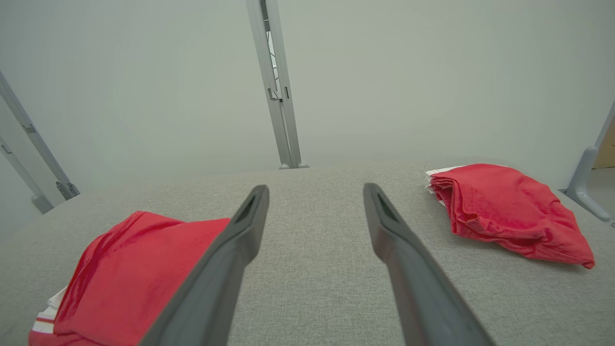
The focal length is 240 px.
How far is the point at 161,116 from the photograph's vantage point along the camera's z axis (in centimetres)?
81.5

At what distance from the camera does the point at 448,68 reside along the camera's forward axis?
647mm

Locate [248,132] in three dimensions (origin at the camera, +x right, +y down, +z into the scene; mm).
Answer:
(-199, -135, 809)

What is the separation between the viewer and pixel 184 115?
80.5 cm

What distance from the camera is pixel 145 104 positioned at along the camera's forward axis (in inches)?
31.52

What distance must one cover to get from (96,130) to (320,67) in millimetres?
870

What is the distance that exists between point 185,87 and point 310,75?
40.5cm

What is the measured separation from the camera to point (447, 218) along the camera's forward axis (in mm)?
327

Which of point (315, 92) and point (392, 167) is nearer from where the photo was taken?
point (392, 167)

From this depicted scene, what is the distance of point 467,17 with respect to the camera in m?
0.584

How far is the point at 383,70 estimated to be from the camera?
0.668 m

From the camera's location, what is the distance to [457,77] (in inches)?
25.79

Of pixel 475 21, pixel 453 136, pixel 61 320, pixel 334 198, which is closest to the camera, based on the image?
pixel 61 320

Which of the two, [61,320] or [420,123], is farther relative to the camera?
[420,123]

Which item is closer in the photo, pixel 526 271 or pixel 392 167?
pixel 526 271

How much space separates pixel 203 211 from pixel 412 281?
40.8 cm

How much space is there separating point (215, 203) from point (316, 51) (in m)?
0.501

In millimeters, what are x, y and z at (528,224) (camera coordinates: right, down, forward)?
(259, 61, 267)

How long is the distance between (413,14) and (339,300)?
0.687 metres

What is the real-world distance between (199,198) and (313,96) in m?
0.452

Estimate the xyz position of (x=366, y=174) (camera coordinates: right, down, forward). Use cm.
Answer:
(12.0, 0.4, 47.0)

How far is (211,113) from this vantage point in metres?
0.790

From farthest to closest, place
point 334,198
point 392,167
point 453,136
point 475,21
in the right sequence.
point 453,136 → point 475,21 → point 392,167 → point 334,198
